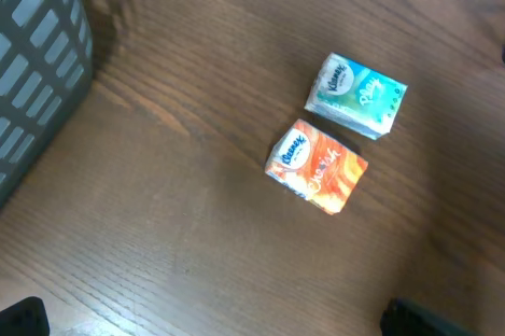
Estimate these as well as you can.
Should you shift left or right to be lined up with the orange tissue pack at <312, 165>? right
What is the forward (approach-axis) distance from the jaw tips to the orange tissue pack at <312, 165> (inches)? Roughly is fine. 8
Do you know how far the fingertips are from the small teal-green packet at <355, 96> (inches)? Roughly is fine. 11
